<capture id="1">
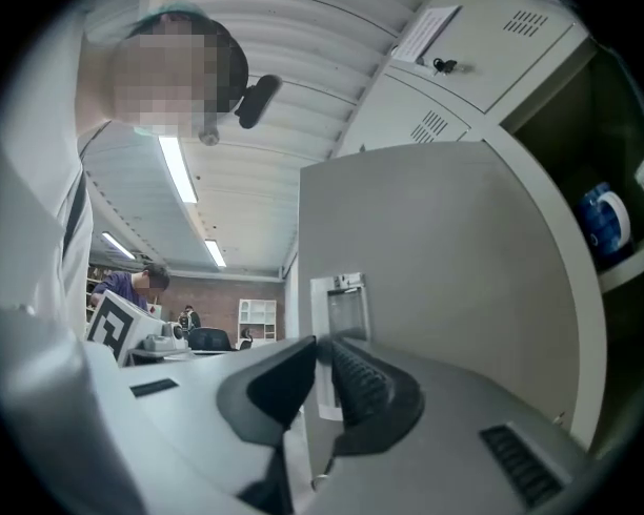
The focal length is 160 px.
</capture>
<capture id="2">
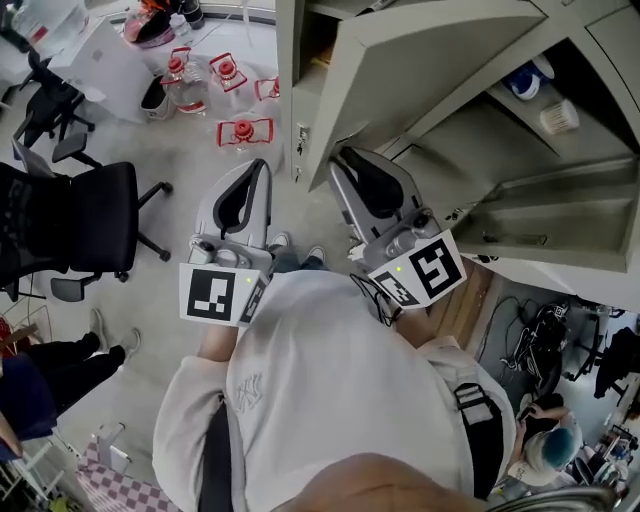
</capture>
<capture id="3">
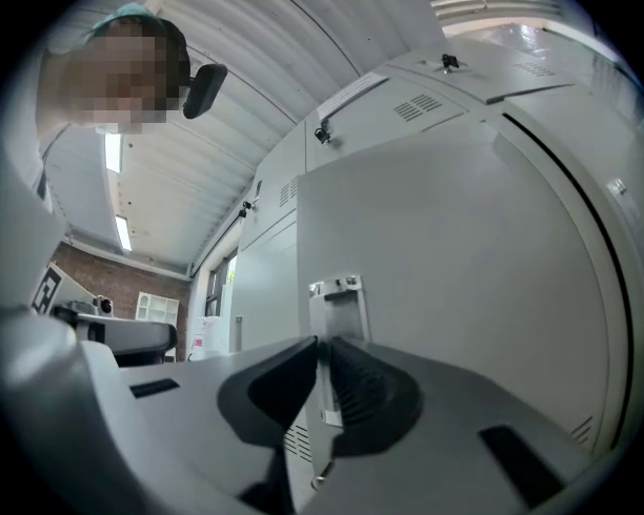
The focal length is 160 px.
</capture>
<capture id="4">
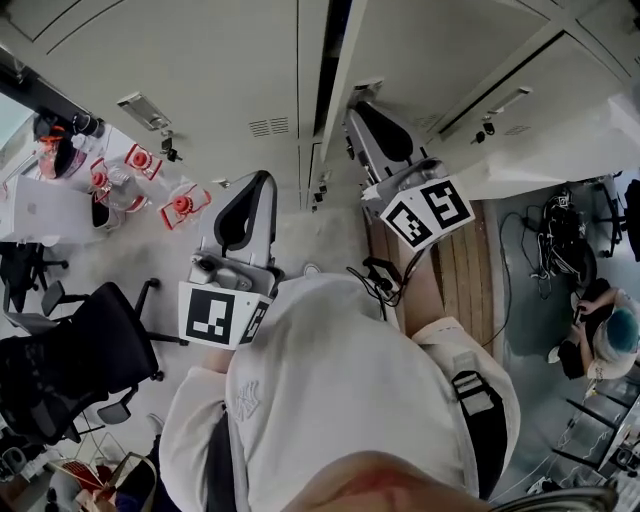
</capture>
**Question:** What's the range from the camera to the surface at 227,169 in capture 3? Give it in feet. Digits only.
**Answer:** 5

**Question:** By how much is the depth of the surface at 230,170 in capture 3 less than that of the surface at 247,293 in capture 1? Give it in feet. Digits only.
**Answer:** 9

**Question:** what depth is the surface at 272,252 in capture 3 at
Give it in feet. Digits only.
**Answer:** 1

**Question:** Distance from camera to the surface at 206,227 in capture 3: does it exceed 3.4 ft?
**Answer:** Yes.

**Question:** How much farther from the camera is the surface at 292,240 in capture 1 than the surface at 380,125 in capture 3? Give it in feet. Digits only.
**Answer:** 10

